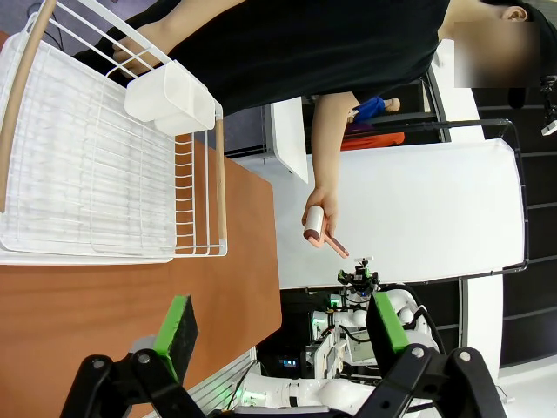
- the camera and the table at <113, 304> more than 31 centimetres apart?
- Yes
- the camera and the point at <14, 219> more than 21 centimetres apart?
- Yes
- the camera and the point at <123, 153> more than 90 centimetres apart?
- No
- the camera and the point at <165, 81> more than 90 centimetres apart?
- No
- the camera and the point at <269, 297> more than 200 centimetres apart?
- No
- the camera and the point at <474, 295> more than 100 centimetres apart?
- Yes
